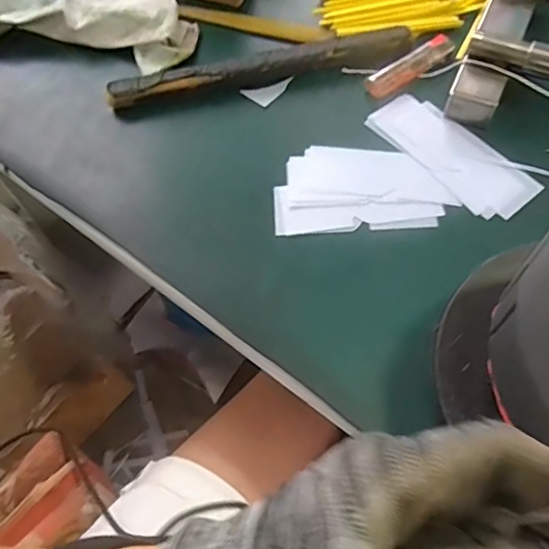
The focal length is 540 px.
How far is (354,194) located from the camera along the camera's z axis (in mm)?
416

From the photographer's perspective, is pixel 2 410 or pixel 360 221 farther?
pixel 2 410

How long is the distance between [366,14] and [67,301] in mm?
525

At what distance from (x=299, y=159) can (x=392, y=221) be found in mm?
89

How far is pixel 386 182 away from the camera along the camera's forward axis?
418mm

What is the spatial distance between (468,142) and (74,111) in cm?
33.3

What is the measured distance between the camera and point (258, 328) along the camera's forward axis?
38.8 centimetres

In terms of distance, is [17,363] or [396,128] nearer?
[396,128]

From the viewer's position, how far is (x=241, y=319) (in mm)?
389

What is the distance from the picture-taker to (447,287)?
38.3 cm

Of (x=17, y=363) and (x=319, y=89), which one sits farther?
(x=17, y=363)

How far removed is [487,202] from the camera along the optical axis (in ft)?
1.331

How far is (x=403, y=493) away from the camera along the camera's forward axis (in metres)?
0.161

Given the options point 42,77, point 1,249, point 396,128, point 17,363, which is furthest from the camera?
point 1,249

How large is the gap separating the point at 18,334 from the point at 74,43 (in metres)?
0.392

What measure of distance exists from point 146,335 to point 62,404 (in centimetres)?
32.3

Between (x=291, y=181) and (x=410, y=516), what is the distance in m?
0.301

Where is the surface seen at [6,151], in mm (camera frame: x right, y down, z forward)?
(-222, -102, 451)

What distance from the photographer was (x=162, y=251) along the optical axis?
0.403m

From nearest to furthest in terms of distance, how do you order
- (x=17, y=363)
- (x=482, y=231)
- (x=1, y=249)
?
(x=482, y=231)
(x=17, y=363)
(x=1, y=249)

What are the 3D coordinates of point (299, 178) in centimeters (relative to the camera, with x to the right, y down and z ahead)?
(2.0, -7.5, 42.5)

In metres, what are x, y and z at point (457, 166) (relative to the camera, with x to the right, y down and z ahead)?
(0.141, -0.083, 0.420)

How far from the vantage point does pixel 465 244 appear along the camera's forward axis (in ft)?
1.297
